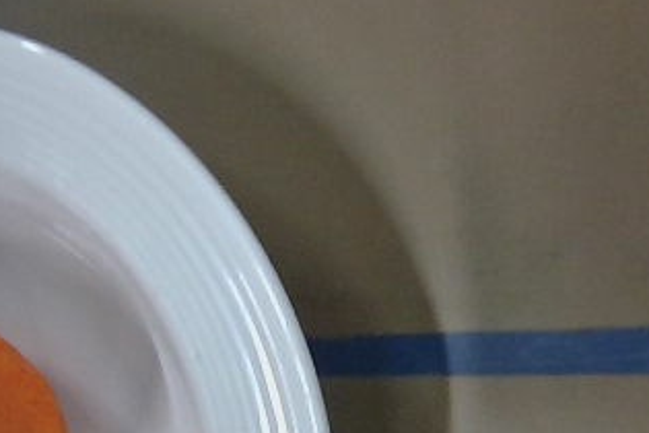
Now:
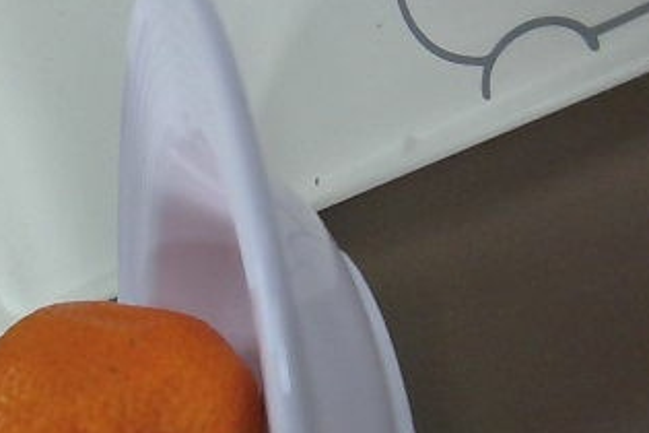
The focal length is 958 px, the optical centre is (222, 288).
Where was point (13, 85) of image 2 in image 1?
out of view
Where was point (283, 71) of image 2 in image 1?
out of view
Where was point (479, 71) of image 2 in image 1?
out of view
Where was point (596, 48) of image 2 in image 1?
out of view
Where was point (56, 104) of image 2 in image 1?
out of view
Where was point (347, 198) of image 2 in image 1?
out of view
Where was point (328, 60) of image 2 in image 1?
out of view
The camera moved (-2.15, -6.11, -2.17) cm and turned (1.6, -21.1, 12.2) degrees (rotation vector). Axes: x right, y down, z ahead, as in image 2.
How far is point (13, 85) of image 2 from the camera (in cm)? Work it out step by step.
Match in image 1: out of view, so can't triangulate
Depth by eye ≈ 38.4 cm
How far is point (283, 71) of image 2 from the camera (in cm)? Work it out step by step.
Match in image 1: out of view, so can't triangulate
Depth by eye ≈ 28.7 cm
